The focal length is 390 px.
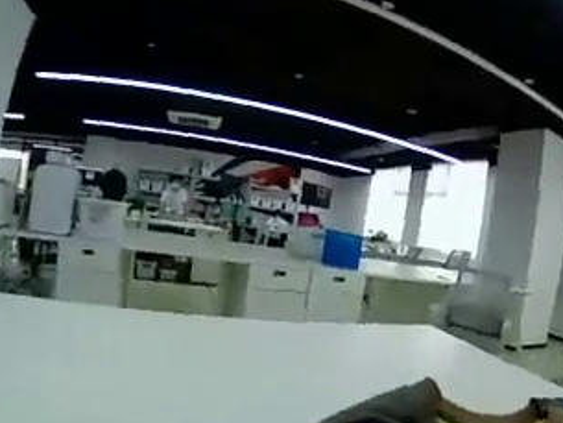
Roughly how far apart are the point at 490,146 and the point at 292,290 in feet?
12.745

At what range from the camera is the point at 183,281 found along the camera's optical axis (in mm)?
4581

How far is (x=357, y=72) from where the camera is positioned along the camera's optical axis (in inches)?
150.94

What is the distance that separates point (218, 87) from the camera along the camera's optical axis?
183.52 inches

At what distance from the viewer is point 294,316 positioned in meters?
2.405

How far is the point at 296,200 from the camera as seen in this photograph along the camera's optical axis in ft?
16.996

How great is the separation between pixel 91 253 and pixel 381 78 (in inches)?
126.61

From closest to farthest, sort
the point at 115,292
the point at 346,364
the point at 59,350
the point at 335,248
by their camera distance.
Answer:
the point at 59,350 < the point at 346,364 < the point at 115,292 < the point at 335,248

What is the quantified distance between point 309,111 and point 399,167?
63.92 inches

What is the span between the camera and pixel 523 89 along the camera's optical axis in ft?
9.561

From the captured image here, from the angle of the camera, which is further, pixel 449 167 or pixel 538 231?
pixel 449 167

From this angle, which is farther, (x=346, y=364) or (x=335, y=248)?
(x=335, y=248)

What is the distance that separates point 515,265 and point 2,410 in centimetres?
433.2

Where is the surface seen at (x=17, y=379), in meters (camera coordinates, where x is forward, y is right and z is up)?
(0.453, -0.413, -0.232)

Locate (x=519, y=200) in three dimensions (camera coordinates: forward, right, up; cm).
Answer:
(370.2, 258.3, 20.4)

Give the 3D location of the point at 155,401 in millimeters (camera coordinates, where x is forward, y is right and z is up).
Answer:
(485, -185, -261)

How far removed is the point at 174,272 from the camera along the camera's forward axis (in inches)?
178.36

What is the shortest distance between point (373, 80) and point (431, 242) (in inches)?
103.71

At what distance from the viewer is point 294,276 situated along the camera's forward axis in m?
2.393

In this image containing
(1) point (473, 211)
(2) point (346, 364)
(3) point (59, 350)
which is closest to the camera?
(3) point (59, 350)

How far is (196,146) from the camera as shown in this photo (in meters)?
5.655

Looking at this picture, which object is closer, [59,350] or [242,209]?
[59,350]

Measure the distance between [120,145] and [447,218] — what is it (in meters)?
4.914
